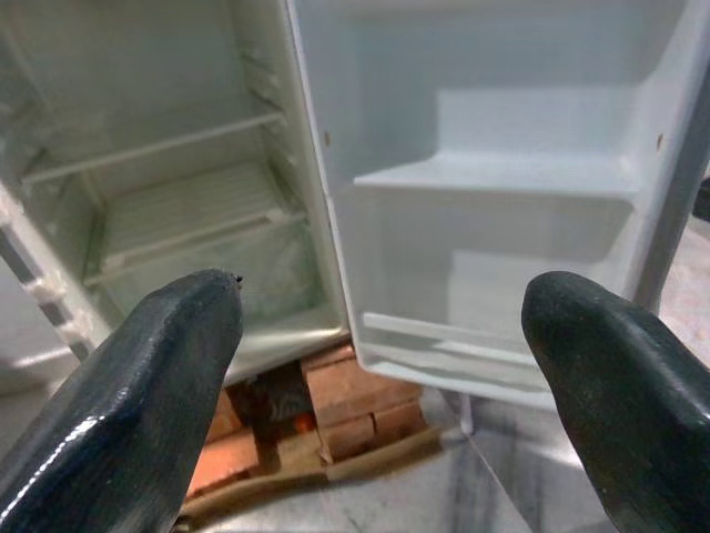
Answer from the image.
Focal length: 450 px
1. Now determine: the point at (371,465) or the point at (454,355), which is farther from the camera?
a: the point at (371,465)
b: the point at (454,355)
a
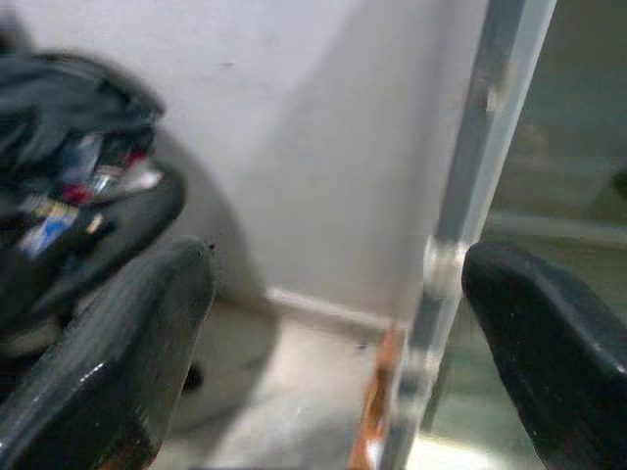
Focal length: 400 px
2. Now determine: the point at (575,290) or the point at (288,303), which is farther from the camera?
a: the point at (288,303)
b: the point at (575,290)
a
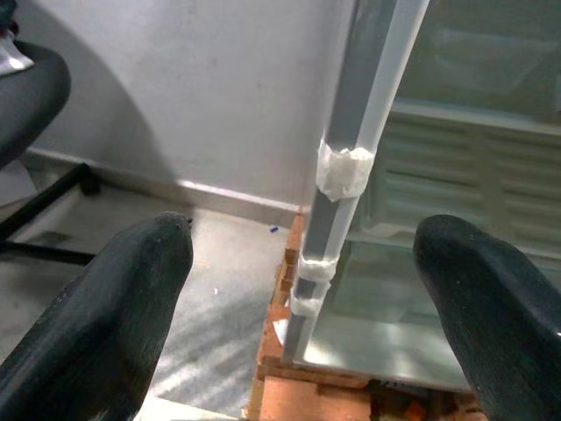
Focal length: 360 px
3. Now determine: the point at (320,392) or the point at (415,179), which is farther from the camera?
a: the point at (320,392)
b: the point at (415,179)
a
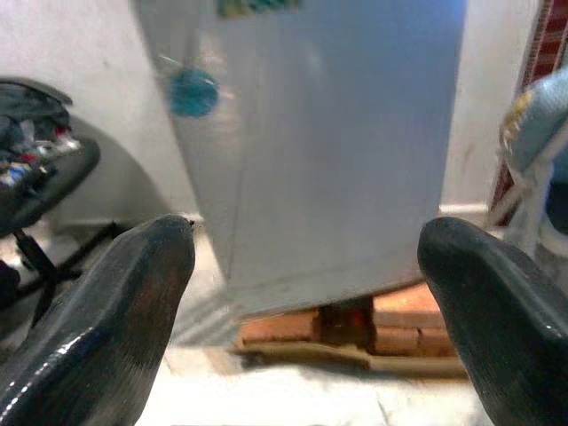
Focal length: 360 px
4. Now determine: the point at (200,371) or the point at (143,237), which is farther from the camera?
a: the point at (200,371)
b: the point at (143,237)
a
